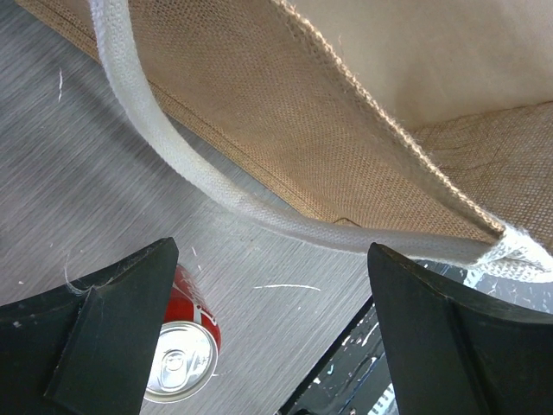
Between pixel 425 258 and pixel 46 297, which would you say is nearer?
pixel 46 297

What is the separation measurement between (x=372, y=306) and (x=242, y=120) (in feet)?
0.932

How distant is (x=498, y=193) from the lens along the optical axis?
8.58 inches

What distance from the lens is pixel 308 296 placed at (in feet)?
1.231

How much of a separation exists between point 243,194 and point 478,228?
13.1 centimetres

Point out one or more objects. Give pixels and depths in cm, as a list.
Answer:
- desk (86,173): 27.5 cm

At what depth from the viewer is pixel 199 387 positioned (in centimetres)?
21.6

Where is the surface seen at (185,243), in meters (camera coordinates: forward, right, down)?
(0.315, -0.085, 0.032)

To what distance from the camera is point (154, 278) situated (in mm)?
122

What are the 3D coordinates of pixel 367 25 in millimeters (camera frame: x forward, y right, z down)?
(253, 69, -138)

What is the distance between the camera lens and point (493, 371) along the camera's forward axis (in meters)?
0.065

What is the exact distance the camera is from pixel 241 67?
0.179 metres

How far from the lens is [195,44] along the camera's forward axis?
17.8 cm

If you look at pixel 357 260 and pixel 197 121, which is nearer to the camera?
pixel 197 121

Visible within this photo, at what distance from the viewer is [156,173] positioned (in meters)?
0.297

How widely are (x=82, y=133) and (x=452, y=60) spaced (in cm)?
28.7

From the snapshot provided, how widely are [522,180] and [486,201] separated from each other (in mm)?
24

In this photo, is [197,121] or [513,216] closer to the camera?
[513,216]
